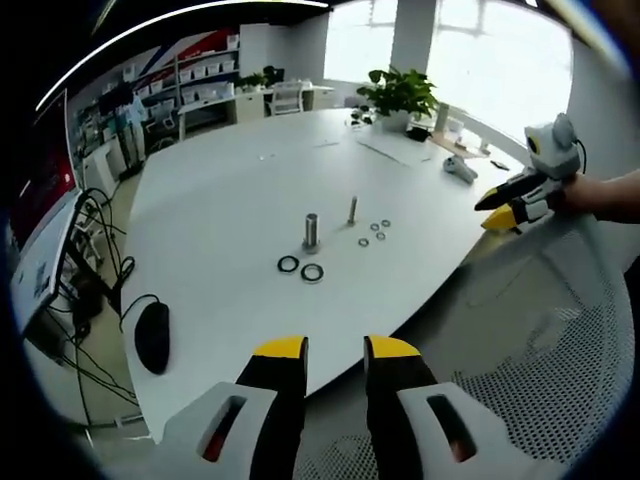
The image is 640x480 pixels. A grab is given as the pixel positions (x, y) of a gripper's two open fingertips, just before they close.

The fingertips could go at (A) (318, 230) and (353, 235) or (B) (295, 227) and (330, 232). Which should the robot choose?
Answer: B

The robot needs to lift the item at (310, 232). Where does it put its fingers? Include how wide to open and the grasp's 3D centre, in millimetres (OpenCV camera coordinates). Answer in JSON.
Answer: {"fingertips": [[300, 232], [324, 232]], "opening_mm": 38, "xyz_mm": [-29, -15, 331]}

